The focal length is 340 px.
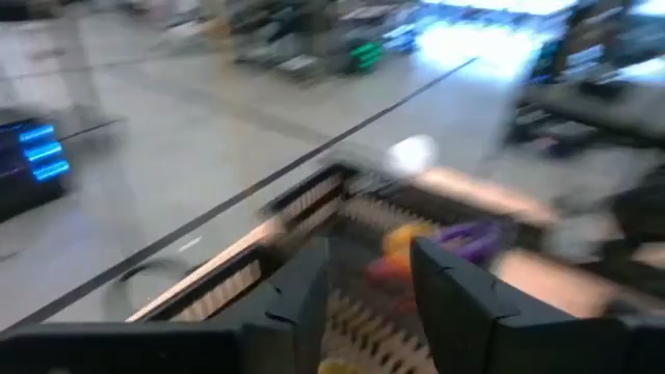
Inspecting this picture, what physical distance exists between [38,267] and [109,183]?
2.325 ft

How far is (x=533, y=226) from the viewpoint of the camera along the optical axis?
1.870 ft

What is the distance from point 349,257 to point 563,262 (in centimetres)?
45.8

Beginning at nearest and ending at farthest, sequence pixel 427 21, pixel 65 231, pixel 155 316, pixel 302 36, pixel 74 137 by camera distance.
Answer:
pixel 155 316, pixel 65 231, pixel 74 137, pixel 302 36, pixel 427 21

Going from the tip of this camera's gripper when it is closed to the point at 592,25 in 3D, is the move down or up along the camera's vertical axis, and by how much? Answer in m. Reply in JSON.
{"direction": "up", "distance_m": 0.397}

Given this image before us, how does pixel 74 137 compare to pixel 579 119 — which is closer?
pixel 579 119

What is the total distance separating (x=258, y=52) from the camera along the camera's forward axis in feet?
14.49

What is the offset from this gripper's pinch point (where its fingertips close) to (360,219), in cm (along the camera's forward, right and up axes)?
(21.2, 1.4, -0.9)

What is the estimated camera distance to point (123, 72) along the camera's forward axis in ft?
13.03

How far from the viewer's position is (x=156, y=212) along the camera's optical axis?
6.206 feet

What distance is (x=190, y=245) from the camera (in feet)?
5.55

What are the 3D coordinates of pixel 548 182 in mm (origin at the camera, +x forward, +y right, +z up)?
(2502, 1597, 60)

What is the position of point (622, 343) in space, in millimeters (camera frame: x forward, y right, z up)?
(35, 31, -16)

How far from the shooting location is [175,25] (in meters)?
4.78

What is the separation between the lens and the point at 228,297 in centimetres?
19.5

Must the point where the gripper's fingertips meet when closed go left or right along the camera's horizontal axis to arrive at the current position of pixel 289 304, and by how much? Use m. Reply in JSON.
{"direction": "left", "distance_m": 0.019}

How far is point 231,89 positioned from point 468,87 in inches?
117.93

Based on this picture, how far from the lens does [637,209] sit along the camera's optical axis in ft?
1.44

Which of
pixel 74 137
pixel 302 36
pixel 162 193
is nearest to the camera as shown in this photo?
pixel 162 193

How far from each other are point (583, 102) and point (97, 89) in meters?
4.15

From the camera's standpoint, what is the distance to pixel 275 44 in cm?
428.4

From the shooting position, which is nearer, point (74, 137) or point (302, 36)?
point (74, 137)

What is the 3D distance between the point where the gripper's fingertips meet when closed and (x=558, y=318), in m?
0.06

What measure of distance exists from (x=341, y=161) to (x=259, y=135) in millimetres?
2633

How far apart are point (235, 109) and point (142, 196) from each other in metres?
1.54

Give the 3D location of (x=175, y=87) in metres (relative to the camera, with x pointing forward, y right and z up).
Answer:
(3.687, -1.766, 1.131)

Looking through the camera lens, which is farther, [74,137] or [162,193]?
[74,137]
